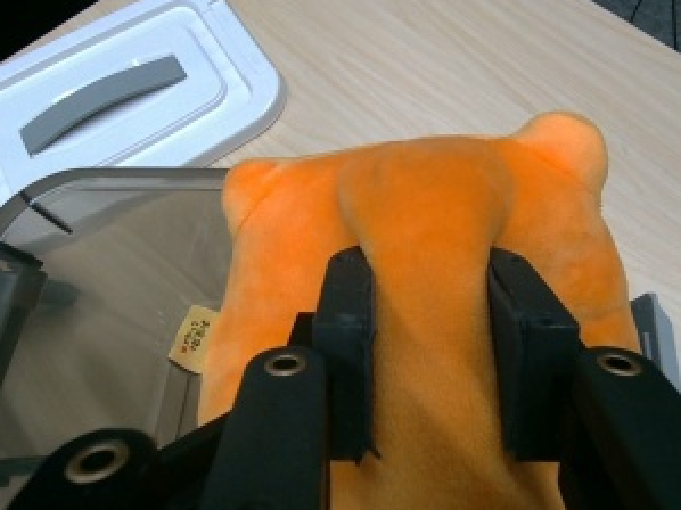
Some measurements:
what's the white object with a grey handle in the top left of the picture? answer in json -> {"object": "lid"}
The lid located at x=110, y=87 — depth? Report lengths in mm. Roughly is fine. Leave out the unit. -> 376
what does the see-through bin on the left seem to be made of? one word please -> plastic
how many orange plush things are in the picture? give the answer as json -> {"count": 1}
200mm — is the point at x=404, y=458 closer than that to the camera? True or false? -> true
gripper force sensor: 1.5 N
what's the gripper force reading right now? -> it's 1.5 N
